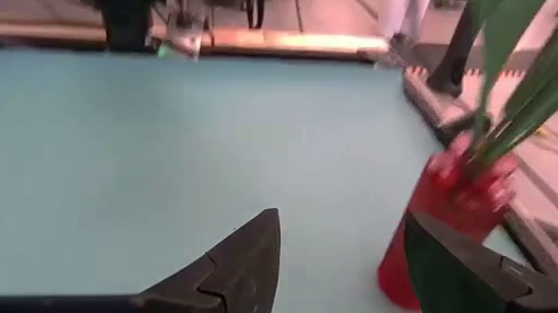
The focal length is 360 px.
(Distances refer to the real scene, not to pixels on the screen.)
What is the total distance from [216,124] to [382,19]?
313.8 cm

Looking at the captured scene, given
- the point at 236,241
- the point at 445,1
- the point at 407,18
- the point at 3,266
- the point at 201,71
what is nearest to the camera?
the point at 236,241

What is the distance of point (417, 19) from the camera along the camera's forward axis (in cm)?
302.9

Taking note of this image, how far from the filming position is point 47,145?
36.6cm

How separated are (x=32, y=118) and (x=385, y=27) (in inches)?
125.72

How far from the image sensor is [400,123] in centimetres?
44.4

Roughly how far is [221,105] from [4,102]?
0.230 meters

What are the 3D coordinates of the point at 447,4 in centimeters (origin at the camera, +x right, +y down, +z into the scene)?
(186.0, -167.5, 377.5)

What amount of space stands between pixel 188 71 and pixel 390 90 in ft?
0.944

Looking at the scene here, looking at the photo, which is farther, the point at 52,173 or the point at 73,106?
the point at 73,106

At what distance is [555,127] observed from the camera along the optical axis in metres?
2.083

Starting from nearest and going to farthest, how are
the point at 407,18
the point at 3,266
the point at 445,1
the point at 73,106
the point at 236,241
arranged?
the point at 236,241, the point at 3,266, the point at 73,106, the point at 407,18, the point at 445,1

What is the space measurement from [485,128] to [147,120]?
0.343m

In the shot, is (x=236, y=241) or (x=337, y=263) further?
(x=337, y=263)

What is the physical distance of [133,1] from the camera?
0.440 metres

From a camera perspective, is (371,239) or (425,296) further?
(371,239)

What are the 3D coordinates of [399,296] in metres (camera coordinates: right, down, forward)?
(0.089, 0.103, 0.252)

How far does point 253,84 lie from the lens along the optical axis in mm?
489

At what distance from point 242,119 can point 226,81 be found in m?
0.092

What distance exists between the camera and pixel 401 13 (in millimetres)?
2998

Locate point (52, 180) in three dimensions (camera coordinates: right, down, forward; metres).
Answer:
(-0.199, 0.021, 0.330)

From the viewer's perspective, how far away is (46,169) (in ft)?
1.118

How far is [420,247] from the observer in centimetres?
8.7
